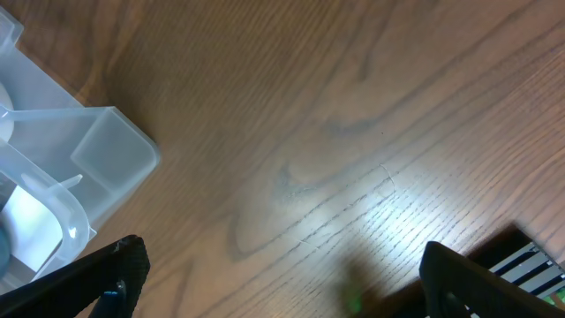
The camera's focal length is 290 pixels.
The lateral move that lines the hand up with the container seen at (79, 157) is 20.6 cm left.
The fingertips would draw even with the container seen at (79, 157) after a forward move of 19.1 cm.
